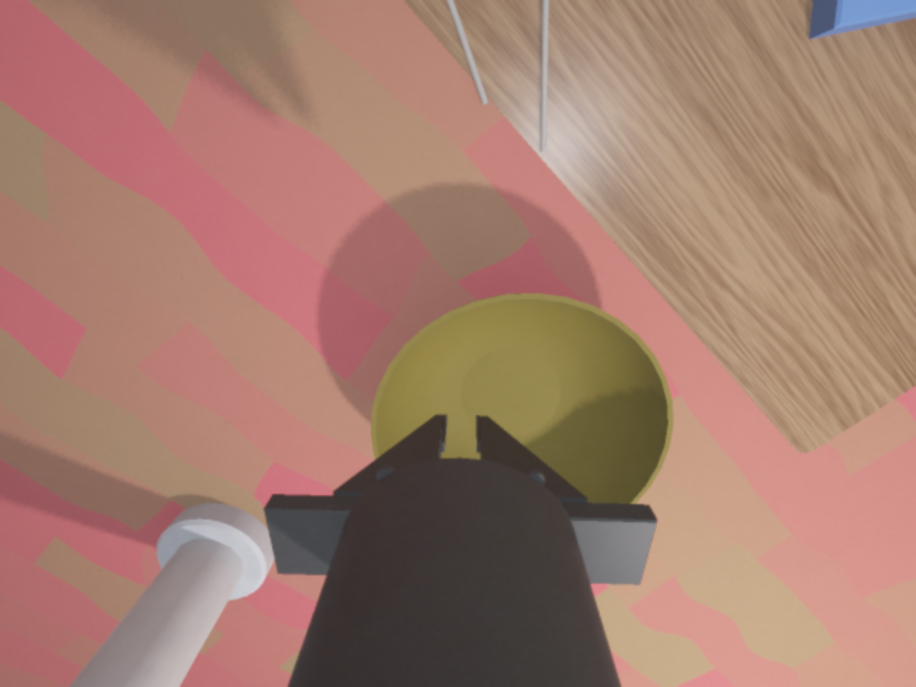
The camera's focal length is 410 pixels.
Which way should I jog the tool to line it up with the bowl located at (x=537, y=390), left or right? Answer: right
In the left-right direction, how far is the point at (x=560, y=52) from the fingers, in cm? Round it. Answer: right: 5
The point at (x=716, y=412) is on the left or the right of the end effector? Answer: right
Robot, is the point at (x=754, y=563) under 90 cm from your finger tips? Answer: Yes
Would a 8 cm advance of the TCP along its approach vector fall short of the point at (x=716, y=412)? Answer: Yes
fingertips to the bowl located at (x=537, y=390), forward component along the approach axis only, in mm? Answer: 122
